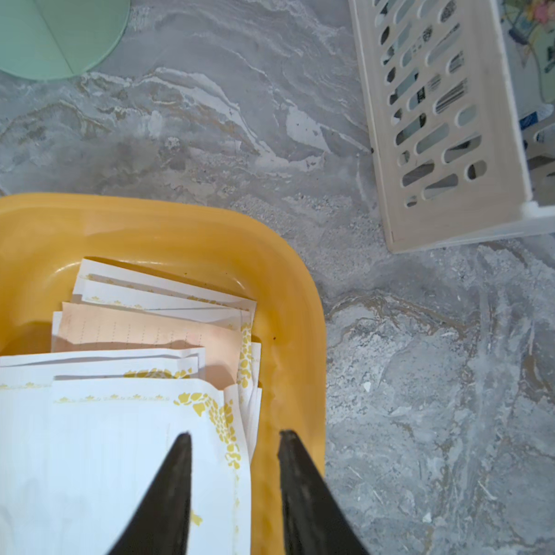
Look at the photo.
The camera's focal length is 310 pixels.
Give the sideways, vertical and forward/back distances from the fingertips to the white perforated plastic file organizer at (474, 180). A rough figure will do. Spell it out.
eleven centimetres to the right, then six centimetres up, then eight centimetres forward
